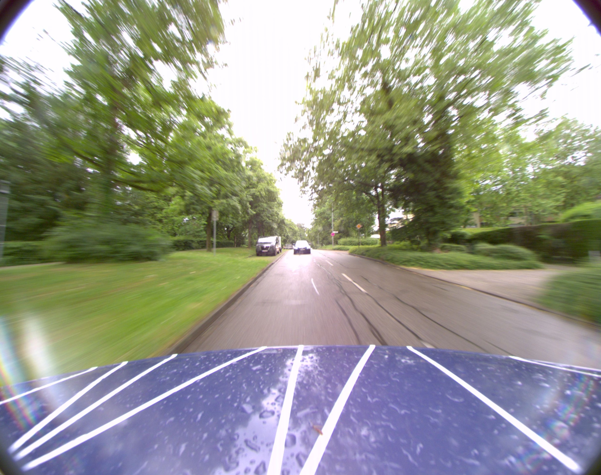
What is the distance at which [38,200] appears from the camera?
11566 mm

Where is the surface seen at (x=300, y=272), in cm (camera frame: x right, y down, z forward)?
(-6, 160, 1047)

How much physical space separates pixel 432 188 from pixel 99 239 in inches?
633

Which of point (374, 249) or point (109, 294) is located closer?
point (109, 294)

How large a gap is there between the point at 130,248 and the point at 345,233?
37.4m

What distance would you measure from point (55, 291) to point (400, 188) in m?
17.7

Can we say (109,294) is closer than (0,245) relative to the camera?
Yes

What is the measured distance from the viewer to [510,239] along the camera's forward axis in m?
13.7

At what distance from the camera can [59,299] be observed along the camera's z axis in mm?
4235

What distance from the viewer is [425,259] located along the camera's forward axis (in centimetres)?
1109

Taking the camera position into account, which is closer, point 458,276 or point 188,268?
point 188,268

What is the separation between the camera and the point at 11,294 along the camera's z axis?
4141 mm

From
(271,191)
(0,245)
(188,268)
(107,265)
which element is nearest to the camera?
(107,265)

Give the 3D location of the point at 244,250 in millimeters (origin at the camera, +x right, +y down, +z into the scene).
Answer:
(-6564, 1193, 24321)

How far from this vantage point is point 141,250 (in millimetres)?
7434

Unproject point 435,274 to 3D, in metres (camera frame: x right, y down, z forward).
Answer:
(6.01, 1.58, 9.50)

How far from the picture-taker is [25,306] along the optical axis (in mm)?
3826

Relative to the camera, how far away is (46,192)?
12.8 m

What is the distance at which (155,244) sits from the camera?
24.8ft

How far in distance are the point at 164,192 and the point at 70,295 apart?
908 cm

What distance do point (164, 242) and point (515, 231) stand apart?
19.5 m

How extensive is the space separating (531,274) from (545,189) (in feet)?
109

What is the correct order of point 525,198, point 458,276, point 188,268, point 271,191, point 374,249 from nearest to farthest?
point 188,268
point 458,276
point 374,249
point 271,191
point 525,198
